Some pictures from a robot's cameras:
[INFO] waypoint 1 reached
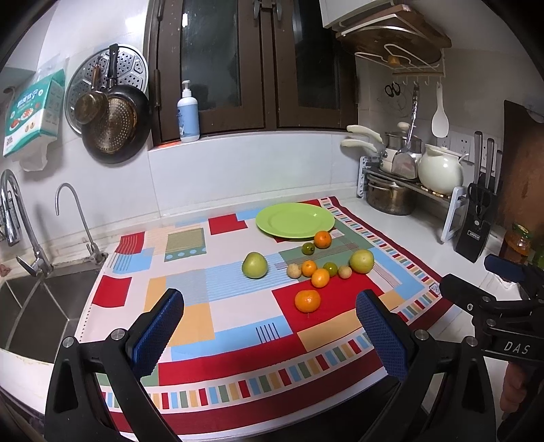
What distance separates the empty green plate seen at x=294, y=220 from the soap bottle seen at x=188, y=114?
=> 0.44 m
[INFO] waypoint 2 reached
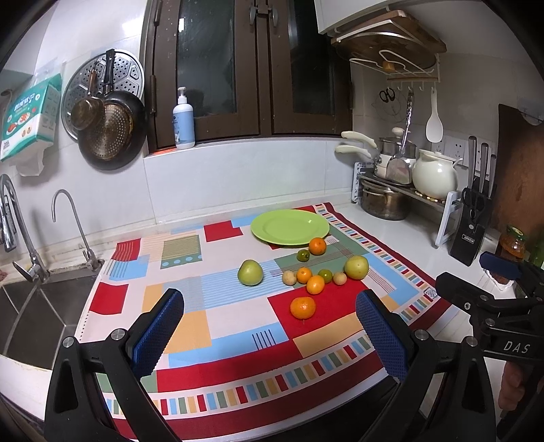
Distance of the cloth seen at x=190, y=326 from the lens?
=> 0.30 m
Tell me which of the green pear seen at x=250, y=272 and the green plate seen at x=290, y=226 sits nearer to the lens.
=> the green pear
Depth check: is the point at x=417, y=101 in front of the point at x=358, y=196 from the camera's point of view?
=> yes
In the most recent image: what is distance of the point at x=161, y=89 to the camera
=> 0.47 m
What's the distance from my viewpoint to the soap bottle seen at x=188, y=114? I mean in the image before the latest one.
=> 0.49 m
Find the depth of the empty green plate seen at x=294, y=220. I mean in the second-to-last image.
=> 0.60 m
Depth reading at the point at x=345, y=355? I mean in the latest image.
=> 0.25 m
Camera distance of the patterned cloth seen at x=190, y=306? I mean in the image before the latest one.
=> 0.33 m
